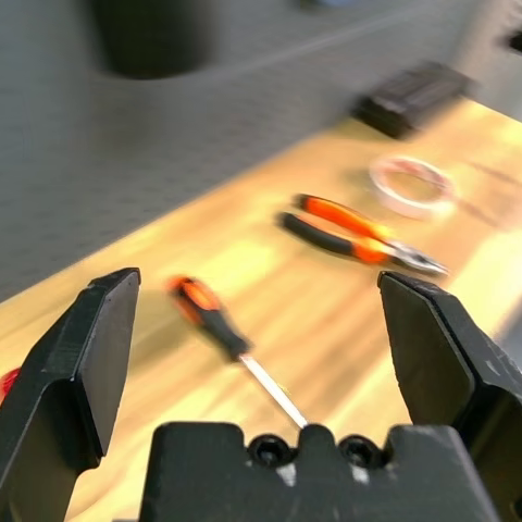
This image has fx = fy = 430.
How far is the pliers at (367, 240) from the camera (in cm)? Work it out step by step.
Actual size ≈ 14.3 cm
Opposite edges: (303, 214), (445, 273)
Apparent size = √((445 - 303)² + (273 - 214)²) = 154 px
Distance from the camera = focal length · actual size / apparent size = 430 · 14.3 / 154 = 39.9 cm
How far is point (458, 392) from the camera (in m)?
0.083
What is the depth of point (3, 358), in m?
0.313
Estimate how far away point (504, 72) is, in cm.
91.0
